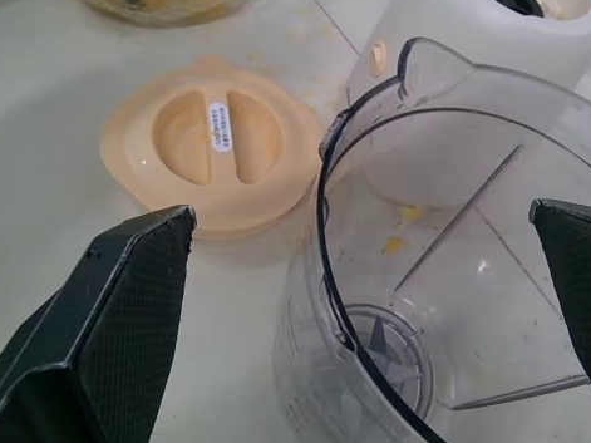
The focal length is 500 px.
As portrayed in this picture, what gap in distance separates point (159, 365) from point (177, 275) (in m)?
0.017

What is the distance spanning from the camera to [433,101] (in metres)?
0.155

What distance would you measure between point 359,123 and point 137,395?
92mm

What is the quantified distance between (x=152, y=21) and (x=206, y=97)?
0.099 metres

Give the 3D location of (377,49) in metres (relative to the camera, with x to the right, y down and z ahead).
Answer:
(0.048, -0.101, 0.284)

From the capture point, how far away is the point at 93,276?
0.068 metres

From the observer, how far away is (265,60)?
37.1 cm

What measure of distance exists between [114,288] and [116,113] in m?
0.257

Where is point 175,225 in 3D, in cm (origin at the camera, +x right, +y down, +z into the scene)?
(-2.2, 0.1, 9.2)

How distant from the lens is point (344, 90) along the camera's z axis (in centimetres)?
36.7

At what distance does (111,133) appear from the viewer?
293mm

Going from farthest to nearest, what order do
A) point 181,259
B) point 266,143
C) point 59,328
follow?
point 266,143 → point 181,259 → point 59,328

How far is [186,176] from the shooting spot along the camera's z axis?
0.959 feet

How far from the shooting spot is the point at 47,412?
0.059 meters

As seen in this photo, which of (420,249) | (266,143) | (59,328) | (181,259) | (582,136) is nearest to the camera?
(59,328)

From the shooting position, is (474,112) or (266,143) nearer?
(474,112)

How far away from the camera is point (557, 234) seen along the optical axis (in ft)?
0.300

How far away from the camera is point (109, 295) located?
6.6cm

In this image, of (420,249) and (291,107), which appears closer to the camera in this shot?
(420,249)

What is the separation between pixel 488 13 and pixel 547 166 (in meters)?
0.097

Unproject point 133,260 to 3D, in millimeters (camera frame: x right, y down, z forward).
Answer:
(-23, 5, 73)

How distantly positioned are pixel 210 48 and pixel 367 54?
0.126 m
